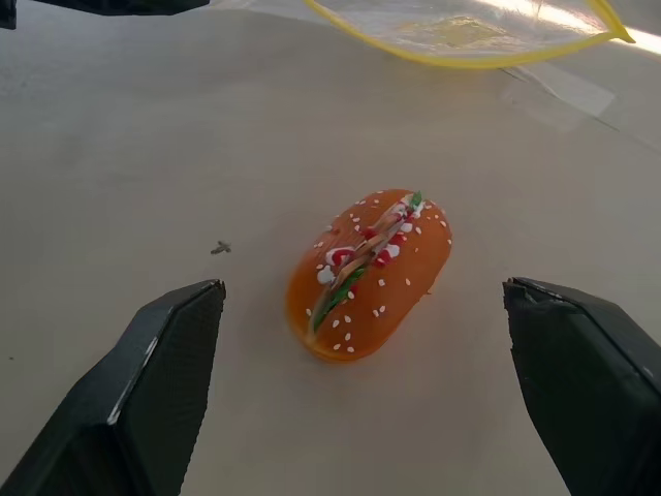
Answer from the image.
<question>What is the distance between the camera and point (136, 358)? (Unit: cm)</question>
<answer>Around 6.3 centimeters</answer>
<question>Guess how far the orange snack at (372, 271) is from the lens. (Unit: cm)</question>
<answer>Around 13.6 centimeters</answer>
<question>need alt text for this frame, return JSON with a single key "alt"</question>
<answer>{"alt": "Toy hot dog bun with white seed dots on a plain grey surface between two black gripper fingers"}</answer>
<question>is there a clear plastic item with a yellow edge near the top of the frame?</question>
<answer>Yes, at the top right.</answer>
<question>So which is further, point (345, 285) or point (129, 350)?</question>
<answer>Point (345, 285)</answer>
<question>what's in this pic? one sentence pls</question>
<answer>A wrist or gripper camera view of a toy-like filled bun on a plain greyish surface, with black gripper fingers on either side and a clear yellow-edged plastic item at the top.</answer>
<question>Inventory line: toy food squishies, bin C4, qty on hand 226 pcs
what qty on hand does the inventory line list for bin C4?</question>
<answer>226 pcs</answer>
